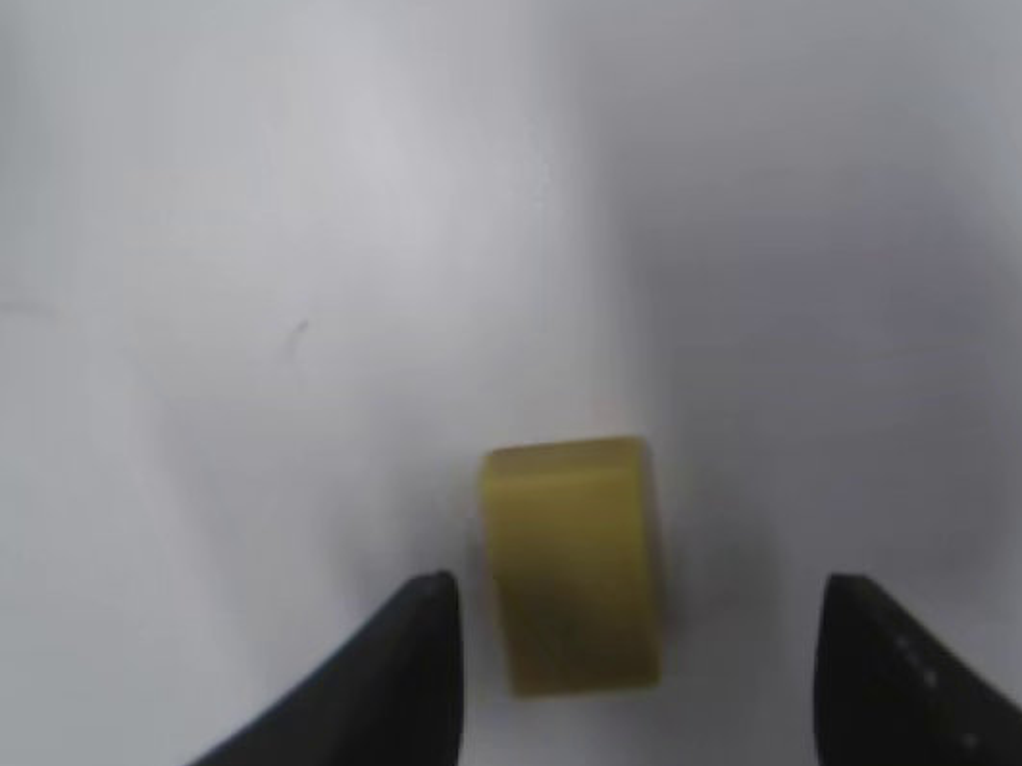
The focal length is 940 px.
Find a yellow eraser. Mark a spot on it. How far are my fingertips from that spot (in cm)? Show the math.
Where the fingertips would meet: pixel (635, 641), depth ≈ 12.0 cm
Yellow eraser: pixel (566, 507), depth ≈ 12.6 cm
Ahead = object depth - fingertip depth = 12.6 - 12.0 = 0.6 cm
Right of the fingertips ≈ -0.9 cm
Down from the fingertips ≈ -1.6 cm
Total distance = √(ahead² + right² + down²) = √(0.6² + (-0.9)² + (-1.6)²) = 1.9 cm
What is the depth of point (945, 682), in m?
0.090
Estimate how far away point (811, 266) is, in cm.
12.7
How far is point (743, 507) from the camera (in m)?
0.137
